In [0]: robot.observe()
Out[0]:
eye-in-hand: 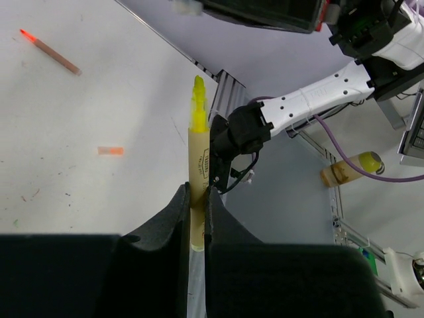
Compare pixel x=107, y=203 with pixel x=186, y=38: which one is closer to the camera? pixel x=107, y=203
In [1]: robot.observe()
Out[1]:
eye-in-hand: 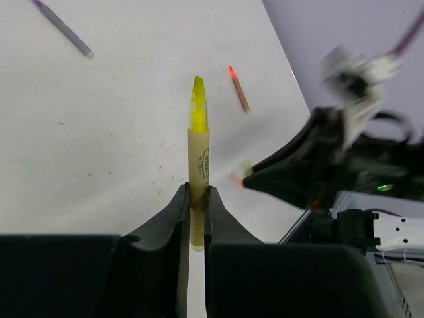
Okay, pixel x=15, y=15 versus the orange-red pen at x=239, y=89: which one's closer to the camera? pixel x=15, y=15
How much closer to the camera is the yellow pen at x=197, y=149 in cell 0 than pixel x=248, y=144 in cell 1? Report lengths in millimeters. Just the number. 414
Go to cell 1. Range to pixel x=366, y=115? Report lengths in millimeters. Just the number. 215
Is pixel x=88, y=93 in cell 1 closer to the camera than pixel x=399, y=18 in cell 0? no
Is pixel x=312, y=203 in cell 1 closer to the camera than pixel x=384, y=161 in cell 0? yes
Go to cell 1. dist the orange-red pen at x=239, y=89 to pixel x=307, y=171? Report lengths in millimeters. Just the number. 335
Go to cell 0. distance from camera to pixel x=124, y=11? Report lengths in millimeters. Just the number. 609
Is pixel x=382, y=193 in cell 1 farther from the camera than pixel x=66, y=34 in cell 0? no
